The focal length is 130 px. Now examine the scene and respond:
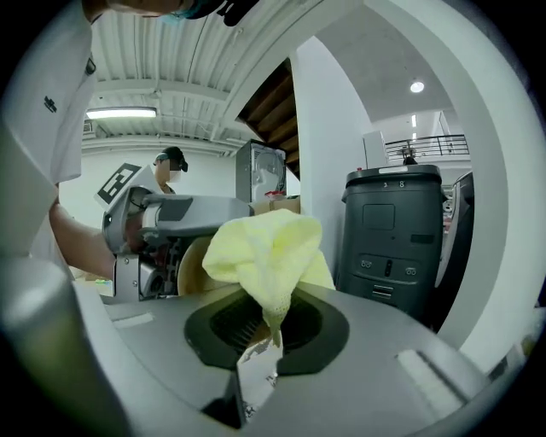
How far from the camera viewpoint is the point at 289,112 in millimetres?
1566

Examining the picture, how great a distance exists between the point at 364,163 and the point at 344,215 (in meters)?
1.00

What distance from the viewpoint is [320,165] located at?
0.78 m

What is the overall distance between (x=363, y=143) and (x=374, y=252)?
5.528 feet

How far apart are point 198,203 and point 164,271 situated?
4.24 inches

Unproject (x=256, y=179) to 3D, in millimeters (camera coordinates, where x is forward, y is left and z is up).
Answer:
(1495, 193, 443)

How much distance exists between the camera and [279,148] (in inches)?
66.27

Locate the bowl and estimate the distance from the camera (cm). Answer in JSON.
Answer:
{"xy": [192, 266], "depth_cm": 10.5}

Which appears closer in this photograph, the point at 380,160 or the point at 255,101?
the point at 380,160

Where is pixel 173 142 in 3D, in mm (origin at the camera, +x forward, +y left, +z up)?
(2154, 2152, 1625)

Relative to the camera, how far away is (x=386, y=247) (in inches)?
19.34

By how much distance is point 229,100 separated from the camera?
4.483 feet

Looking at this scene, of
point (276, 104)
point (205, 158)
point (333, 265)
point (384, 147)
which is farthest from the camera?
point (205, 158)

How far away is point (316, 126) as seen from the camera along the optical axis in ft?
2.49

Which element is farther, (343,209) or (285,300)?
(343,209)

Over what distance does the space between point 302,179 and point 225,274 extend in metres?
0.78

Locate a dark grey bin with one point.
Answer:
(401, 239)

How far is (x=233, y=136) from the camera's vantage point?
8.033 ft

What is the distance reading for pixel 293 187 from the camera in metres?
2.80
